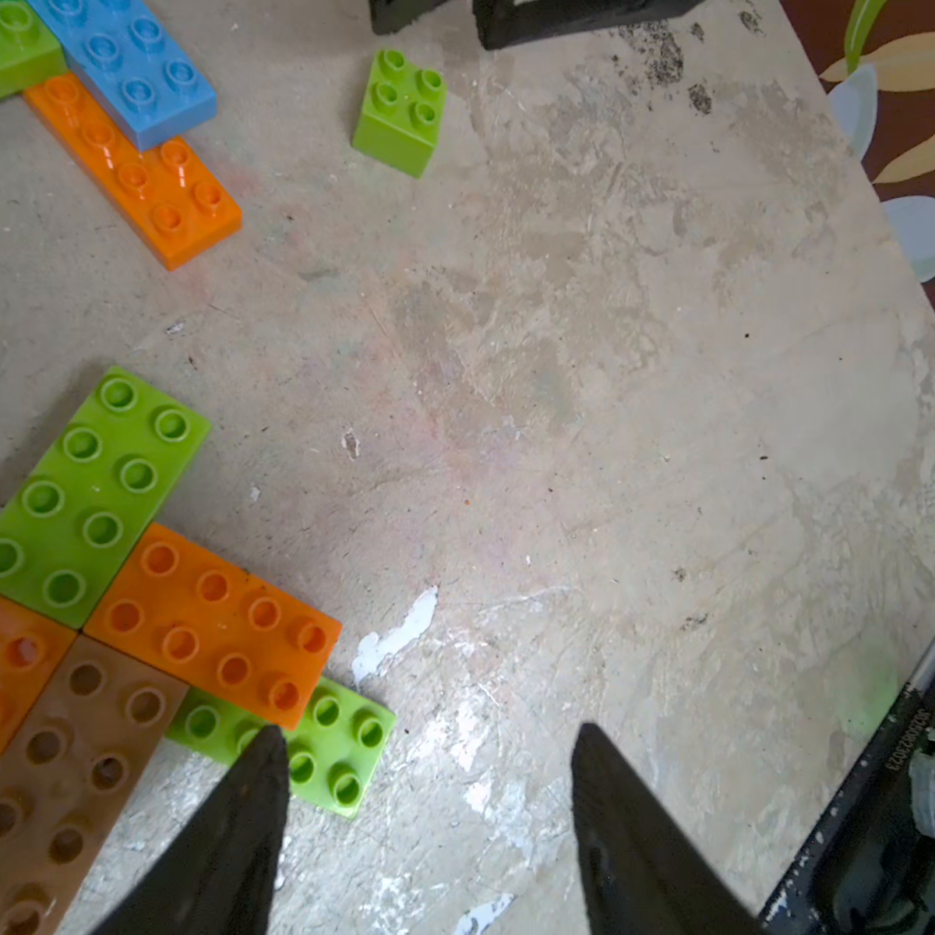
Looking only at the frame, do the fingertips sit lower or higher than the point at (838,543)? lower
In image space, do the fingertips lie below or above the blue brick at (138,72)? below
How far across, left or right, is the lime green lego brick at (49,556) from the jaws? 4.1 inches to the left
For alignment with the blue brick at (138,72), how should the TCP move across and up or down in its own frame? 3.8 inches to the left / 4.6 inches up
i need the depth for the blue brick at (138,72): 6.8 inches
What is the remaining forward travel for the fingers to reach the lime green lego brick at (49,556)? 2.1 inches
